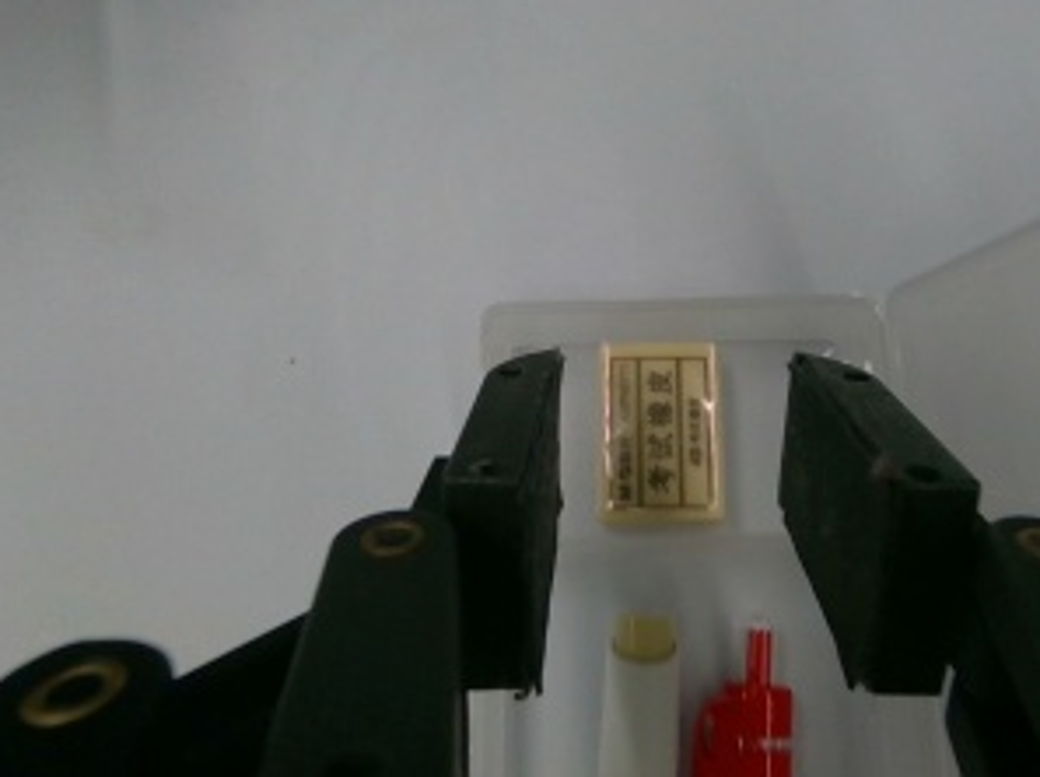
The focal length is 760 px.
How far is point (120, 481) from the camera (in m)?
0.150
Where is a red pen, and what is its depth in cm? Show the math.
Position in the image: (747, 708)
Edge pixels: (705, 701), (793, 701)
Apparent span = 793 − 705 = 88 px
Physical span ≈ 1.4 cm
Distance from the camera = focal length × physical span / apparent span = 760 × 1.4 / 88 = 12.1 cm
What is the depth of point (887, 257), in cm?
15.9
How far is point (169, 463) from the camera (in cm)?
15.1
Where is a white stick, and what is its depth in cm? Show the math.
Position in the image: (646, 673)
Edge pixels: (604, 694), (677, 694)
Apparent span = 677 − 604 = 73 px
Physical span ≈ 1.2 cm
Distance from the camera = focal length × physical span / apparent span = 760 × 1.2 / 73 = 12.5 cm
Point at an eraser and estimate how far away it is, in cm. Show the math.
Position in the image: (663, 428)
Edge pixels: (663, 344), (663, 519)
Apparent span = 519 − 344 = 175 px
Physical span ≈ 3.1 cm
Distance from the camera = focal length × physical span / apparent span = 760 × 3.1 / 175 = 13.5 cm
